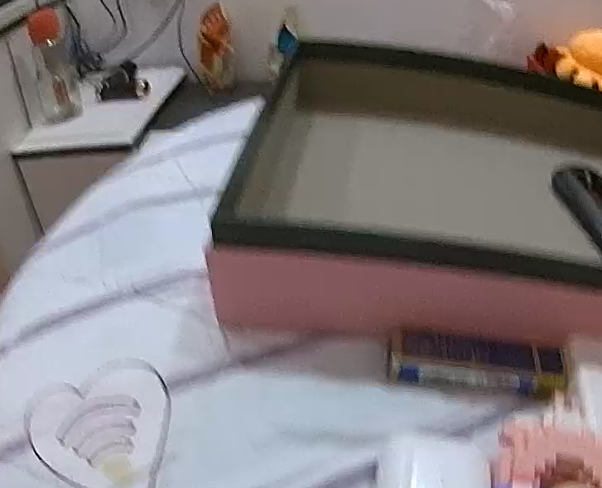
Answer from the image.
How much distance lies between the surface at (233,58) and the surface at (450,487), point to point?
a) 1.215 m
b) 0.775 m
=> a) 1.215 m
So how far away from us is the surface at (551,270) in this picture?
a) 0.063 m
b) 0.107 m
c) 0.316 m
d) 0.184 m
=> d) 0.184 m
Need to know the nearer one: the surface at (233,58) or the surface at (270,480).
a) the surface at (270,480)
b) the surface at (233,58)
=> a) the surface at (270,480)
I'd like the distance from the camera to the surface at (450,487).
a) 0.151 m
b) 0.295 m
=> a) 0.151 m
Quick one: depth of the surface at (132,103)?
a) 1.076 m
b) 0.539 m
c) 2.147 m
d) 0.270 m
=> a) 1.076 m
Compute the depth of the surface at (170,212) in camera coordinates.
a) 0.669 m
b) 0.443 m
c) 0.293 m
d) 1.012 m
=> c) 0.293 m
